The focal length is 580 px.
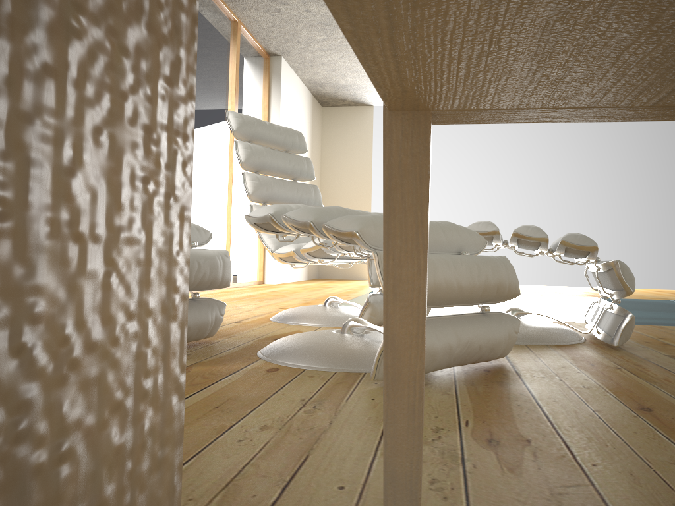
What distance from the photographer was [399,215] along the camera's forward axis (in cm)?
43

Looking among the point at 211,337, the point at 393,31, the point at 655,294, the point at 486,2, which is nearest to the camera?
the point at 486,2

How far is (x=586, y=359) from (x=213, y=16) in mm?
4143

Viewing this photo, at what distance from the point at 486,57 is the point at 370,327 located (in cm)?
139

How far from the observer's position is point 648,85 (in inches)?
13.8

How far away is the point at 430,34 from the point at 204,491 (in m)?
0.61

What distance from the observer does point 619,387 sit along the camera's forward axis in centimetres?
135

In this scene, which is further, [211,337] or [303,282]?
[303,282]

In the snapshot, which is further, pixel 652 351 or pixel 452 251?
pixel 652 351

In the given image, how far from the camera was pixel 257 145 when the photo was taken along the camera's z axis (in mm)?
2768

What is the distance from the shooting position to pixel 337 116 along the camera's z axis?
27.2 feet

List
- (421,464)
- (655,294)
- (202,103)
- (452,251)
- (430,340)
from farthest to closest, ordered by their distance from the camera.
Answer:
(655,294), (202,103), (452,251), (430,340), (421,464)

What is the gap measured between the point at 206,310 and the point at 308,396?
0.71 m

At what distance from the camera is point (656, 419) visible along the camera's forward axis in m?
1.07

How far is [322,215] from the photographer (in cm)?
149

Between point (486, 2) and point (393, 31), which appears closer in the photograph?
point (486, 2)

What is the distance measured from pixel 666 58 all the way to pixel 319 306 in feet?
7.85

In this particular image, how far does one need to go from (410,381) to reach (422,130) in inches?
7.3

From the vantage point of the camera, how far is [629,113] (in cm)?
41

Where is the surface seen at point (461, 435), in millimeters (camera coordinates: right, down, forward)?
(200, 323, 941)

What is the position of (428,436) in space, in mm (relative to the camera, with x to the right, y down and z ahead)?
(146, 321, 934)

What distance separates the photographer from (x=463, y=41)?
0.94 ft

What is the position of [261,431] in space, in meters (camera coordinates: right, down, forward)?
(-0.12, 0.31, 0.94)
